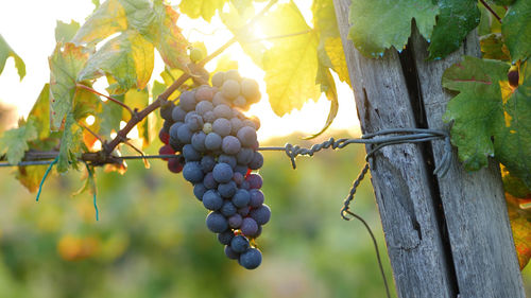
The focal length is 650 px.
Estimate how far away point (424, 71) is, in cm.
53.1
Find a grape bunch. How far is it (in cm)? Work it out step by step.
Position in the image: (221, 159)
Endpoints: (204, 85), (246, 267)
Apparent size = sqrt((246 - 204)**2 + (267 - 85)**2) = 187 px
True size ~ 16.3 cm
Depth = focal length * true size / apparent size = 650 * 16.3 / 187 = 56.7 cm
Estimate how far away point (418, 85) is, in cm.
53.7
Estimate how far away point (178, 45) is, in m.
0.577
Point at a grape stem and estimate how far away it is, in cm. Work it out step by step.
Position in the image: (107, 98)
Endpoints: (76, 84), (134, 111)
Apparent size = sqrt((134 - 76)**2 + (111 - 84)**2) = 64 px
True size ~ 6.1 cm
Depth = focal length * true size / apparent size = 650 * 6.1 / 64 = 62.0 cm
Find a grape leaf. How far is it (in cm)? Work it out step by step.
Position in the image: (475, 107)
Endpoints: (472, 169), (477, 58)
Apparent size = sqrt((477 - 472)**2 + (169 - 58)**2) = 111 px
True size ~ 8.9 cm
Depth = focal length * true size / apparent size = 650 * 8.9 / 111 = 52.1 cm
